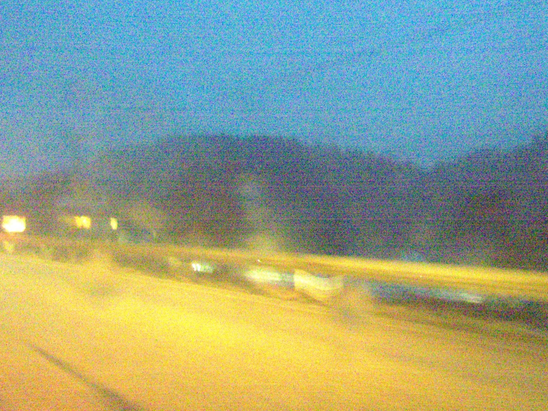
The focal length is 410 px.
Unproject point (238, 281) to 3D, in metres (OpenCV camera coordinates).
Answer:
(-2.56, 5.29, 29.68)

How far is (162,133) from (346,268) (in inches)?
186

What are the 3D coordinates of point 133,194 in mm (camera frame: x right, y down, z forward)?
(-1213, -91, 3603)

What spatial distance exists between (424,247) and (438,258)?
0.96 feet

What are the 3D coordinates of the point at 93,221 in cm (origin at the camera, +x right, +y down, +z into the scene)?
(-3124, 264, 7233)

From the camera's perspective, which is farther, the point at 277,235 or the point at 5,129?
the point at 277,235

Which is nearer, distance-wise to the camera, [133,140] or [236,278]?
[133,140]

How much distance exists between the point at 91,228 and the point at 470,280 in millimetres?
74290

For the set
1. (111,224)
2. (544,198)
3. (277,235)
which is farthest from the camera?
(111,224)

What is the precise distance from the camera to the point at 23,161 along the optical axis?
17.8m

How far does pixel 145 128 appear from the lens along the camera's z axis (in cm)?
306

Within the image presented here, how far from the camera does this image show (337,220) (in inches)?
2019

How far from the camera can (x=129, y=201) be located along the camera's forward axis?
137 inches

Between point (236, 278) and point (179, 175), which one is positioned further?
point (179, 175)

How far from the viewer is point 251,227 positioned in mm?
30989

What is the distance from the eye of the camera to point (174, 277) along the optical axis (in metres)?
31.0

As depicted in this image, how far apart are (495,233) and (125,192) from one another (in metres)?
20.7

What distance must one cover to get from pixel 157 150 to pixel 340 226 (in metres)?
49.8

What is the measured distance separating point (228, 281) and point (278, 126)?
28539 millimetres

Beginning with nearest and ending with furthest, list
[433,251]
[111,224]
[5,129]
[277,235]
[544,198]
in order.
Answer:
[433,251] → [5,129] → [544,198] → [277,235] → [111,224]

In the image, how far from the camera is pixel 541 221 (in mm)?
20658

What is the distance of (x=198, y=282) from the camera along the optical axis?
28.9 metres

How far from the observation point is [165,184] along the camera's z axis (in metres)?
35.6
